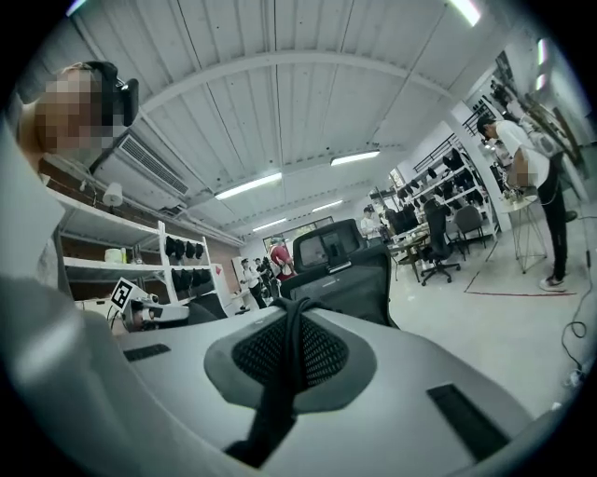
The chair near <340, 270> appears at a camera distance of 46.4 cm.
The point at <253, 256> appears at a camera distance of 496.9 cm.
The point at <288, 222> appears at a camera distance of 497.2 cm.
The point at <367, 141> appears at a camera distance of 258.6 cm.
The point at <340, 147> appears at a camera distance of 262.0 cm.
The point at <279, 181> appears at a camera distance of 313.4 cm.
